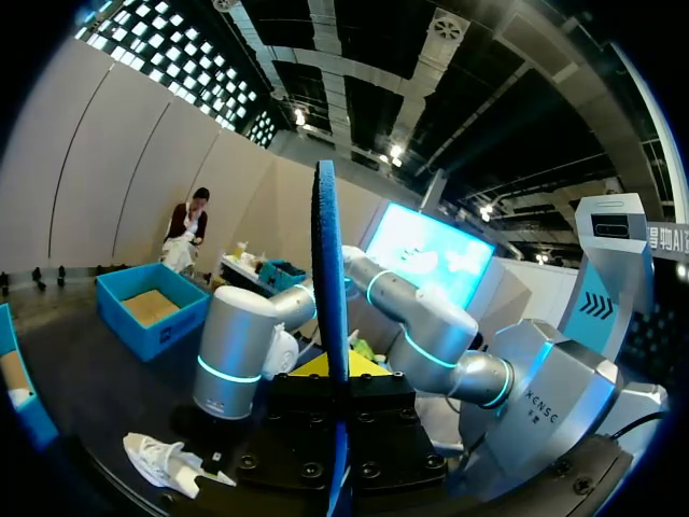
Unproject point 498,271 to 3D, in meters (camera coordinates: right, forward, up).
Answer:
(1.773, 2.151, -0.092)

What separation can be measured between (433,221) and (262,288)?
159.4 centimetres

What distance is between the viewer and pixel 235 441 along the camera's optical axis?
40.5 centimetres

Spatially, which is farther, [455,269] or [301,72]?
[301,72]

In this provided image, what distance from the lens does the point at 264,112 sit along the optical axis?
6.023m

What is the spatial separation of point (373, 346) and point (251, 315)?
6.977ft

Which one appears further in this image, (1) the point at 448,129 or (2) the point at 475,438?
(1) the point at 448,129

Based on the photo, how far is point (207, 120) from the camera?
67.15 inches

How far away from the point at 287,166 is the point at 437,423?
110.99 inches

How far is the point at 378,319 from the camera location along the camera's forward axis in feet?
7.232

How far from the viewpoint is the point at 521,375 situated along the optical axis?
0.336 m

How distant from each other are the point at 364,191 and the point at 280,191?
1.000 meters

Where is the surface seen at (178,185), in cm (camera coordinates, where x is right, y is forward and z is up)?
(-172.6, 182.8, 81.8)

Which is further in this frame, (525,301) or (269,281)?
(525,301)

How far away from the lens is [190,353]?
605 millimetres

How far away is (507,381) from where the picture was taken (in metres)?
0.355

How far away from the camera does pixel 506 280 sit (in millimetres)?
2138

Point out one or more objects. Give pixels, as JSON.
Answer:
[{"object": "insole", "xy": [328, 312]}]
